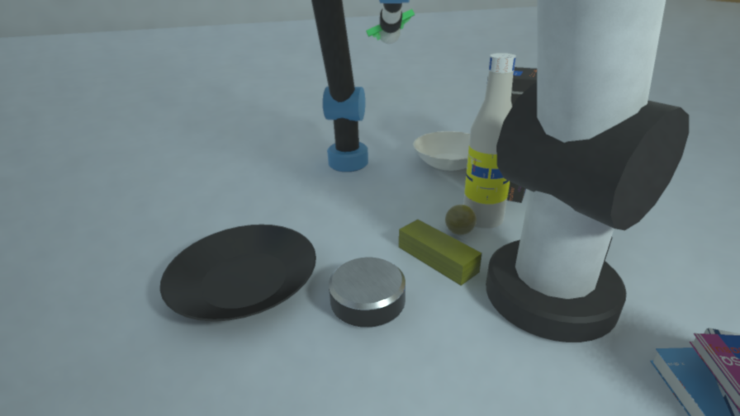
Measured from the camera, the block near (440, 251) is 50 centimeters away.
The depth of the bowl near (443, 149) is 82 centimeters.
In the depth comparison of the bottle near (482, 146) and the spot at pixel (681, 68), the closer one is the bottle near (482, 146).
The can near (367, 292) lies at roughly 44 centimeters from the camera.
